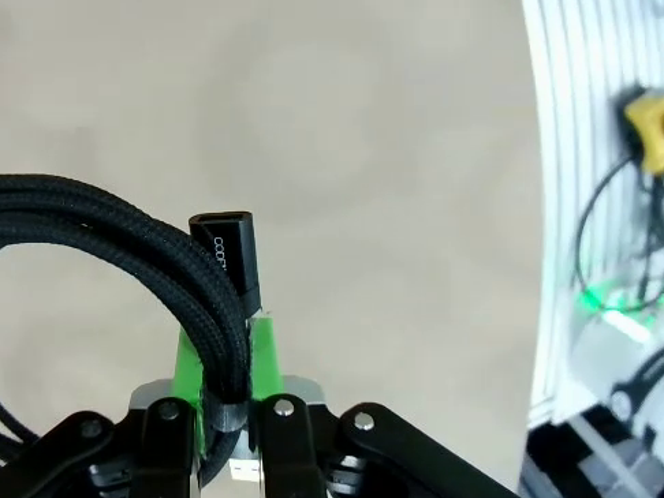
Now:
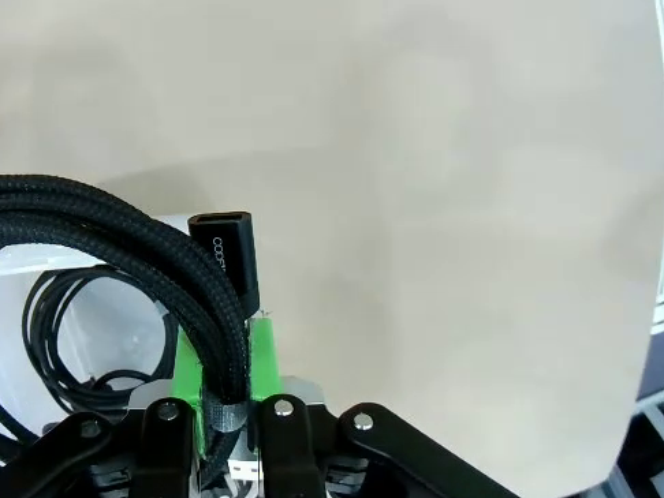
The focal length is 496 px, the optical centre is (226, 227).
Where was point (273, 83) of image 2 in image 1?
hidden
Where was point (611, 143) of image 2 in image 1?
[475, 379]
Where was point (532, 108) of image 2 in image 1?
[398, 376]
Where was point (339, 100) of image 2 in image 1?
hidden
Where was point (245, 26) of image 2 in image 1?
[128, 352]
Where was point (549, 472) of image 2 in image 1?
out of view
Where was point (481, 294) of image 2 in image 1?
hidden
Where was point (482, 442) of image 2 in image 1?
out of view
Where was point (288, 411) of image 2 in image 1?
on the gripper
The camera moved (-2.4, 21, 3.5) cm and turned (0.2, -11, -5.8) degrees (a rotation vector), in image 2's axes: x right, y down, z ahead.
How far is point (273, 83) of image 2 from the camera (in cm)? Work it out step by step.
Same point in image 1: hidden, so can't triangulate
Depth by eye ≈ 30.8 cm
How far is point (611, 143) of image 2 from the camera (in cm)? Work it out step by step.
Same point in image 1: (475, 379)
Lens distortion: too large to triangulate
Depth by eye ≈ 27.9 cm
